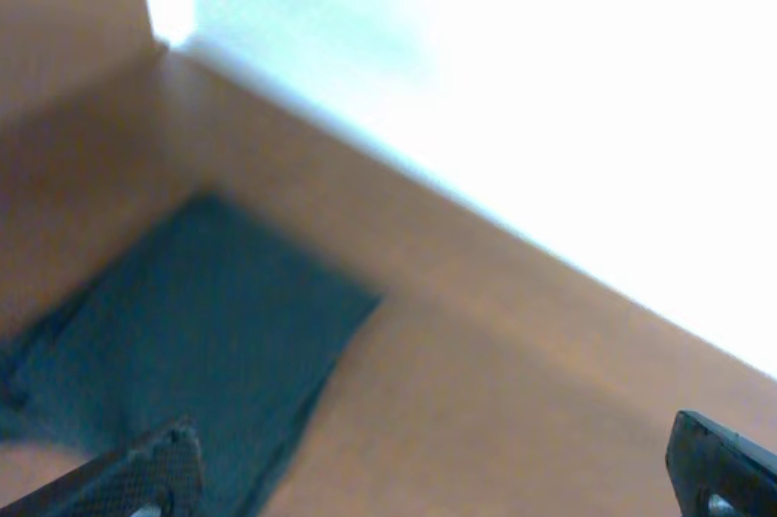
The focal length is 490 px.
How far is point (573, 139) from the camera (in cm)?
47.8
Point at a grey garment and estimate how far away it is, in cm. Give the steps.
Position in the image: (203, 334)
Edge pixels: (63, 305), (299, 436)
Size in pixels = sqrt((299 - 63)^2 + (436 - 305)^2) = 270 px
True size ≈ 22.4 cm
Depth = focal length * true size / size in pixels = 490 * 22.4 / 270 = 40.7 cm
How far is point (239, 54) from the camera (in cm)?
57.6
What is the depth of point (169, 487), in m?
0.084
